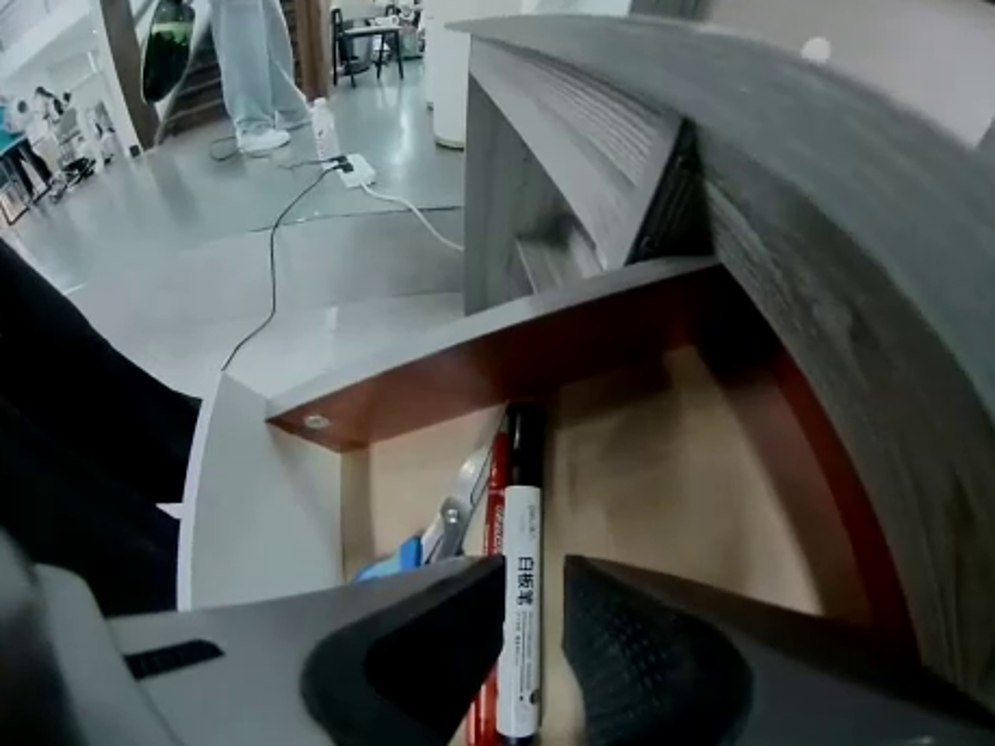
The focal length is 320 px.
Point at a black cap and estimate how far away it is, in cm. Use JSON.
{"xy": [523, 415], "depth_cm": 16.2}
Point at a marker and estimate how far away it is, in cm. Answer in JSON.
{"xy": [519, 669], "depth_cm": 11.2}
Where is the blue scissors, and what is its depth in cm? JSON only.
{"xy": [441, 543], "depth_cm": 14.7}
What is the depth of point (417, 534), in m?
0.153
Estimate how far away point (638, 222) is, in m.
0.108
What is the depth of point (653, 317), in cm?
13.4
